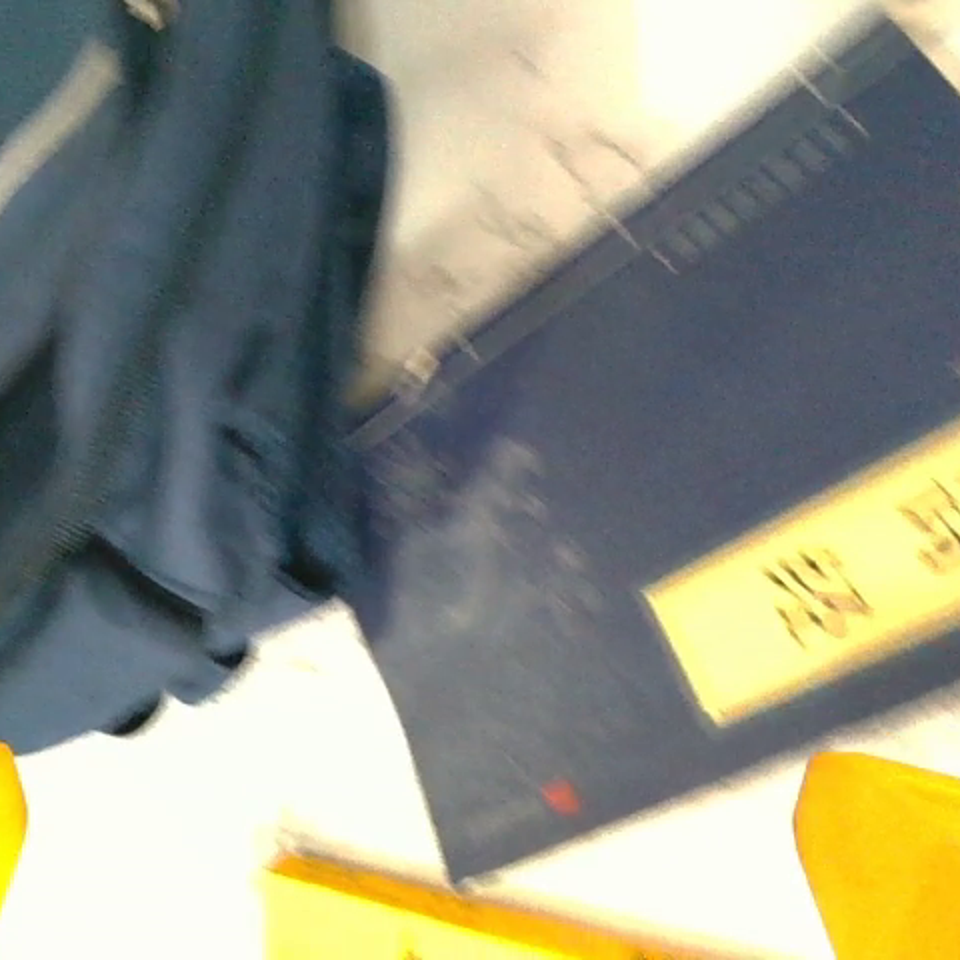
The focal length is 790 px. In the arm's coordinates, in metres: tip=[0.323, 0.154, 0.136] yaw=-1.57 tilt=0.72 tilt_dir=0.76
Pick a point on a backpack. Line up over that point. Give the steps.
Backpack: pixel (147, 229)
Where the gripper would land: (643, 671)
Error right in the image ≈ -0.079 m
Error up in the image ≈ 0.093 m
Image right, in the arm's axes = (cos(yaw), sin(yaw)) = (cos(-1.57), sin(-1.57)) = (0.001, -1.000)
Image up, in the arm's axes = (-sin(yaw), cos(yaw)) = (1.000, 0.001)
Move = error right × image right + error up × image up = -0.079 × (0.001, -1.000) + 0.093 × (1.000, 0.001) = (0.093, 0.079) m
Target = tip + move = (0.323, 0.154) + (0.093, 0.079) = (0.416, 0.233) m
Distance to move = √(0.093² + 0.079²) = 0.122 m
Already lined up (within 0.02 m)? 0.122 ≥ 0.02, so no
